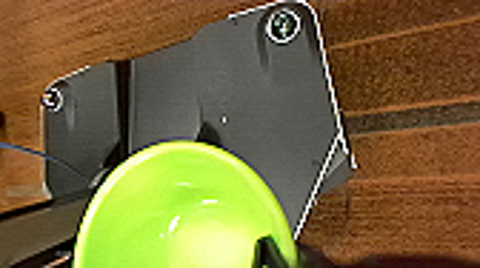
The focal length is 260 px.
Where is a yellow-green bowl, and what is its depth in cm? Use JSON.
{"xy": [187, 209], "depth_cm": 17.3}
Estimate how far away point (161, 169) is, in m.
0.159
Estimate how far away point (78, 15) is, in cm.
96.7
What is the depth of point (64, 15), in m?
1.002
